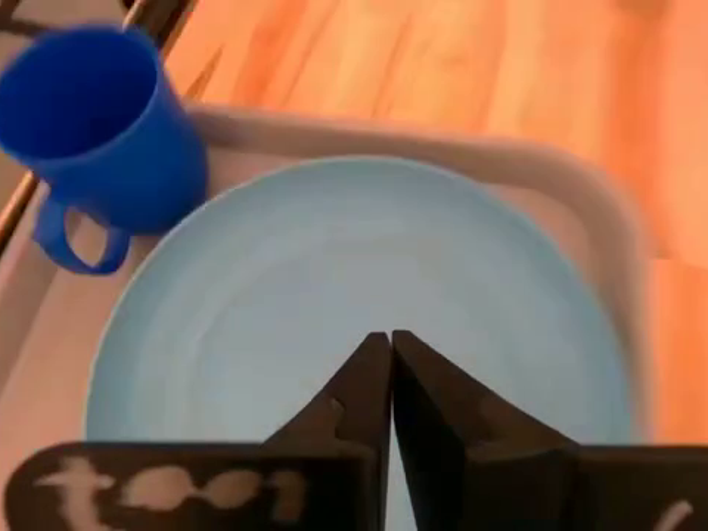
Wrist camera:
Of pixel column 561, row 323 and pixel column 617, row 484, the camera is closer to pixel column 617, row 484.
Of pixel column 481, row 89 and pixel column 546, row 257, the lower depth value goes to pixel column 546, row 257.
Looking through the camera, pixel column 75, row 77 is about 10.2 inches away.
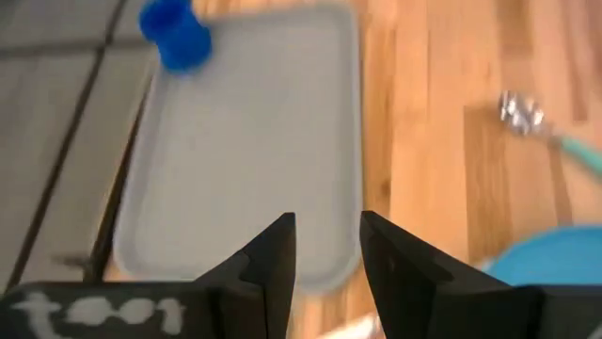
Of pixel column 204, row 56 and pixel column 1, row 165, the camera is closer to pixel column 204, row 56.
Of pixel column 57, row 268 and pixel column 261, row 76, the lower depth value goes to pixel column 261, row 76.
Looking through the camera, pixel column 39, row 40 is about 86.8 inches away.
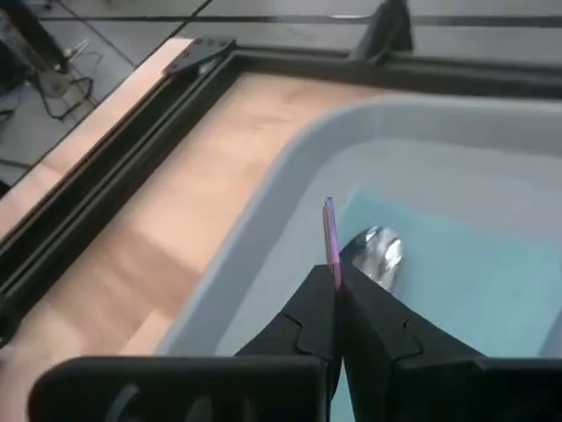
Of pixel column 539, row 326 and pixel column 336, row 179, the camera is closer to pixel column 539, row 326.
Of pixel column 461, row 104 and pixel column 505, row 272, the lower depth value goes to pixel column 505, row 272.
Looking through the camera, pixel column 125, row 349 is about 9.6 inches away.
